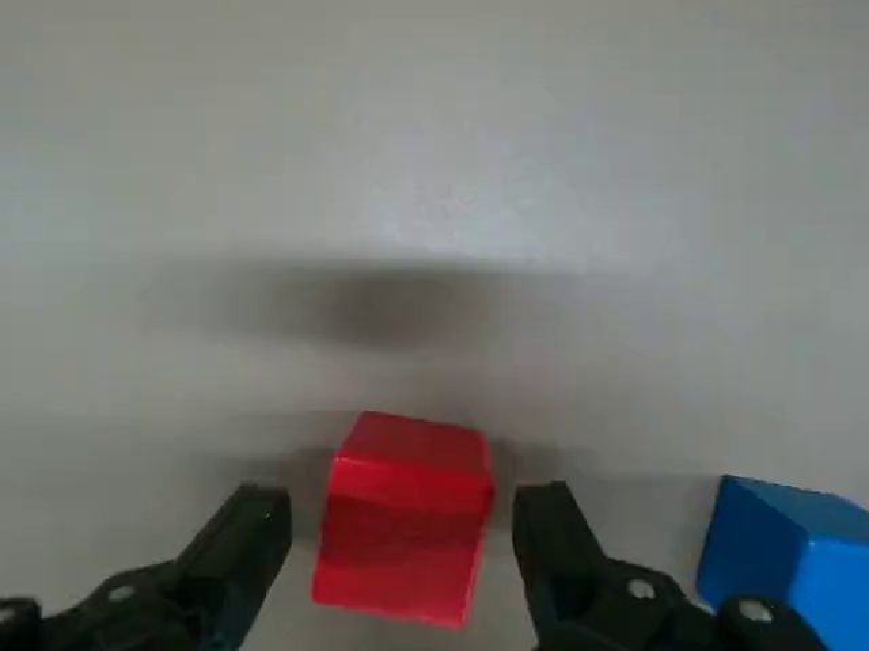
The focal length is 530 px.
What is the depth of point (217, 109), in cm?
18.6
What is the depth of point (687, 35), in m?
0.183
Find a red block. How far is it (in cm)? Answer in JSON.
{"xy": [412, 491], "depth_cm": 15.4}
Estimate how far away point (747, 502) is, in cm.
18.8
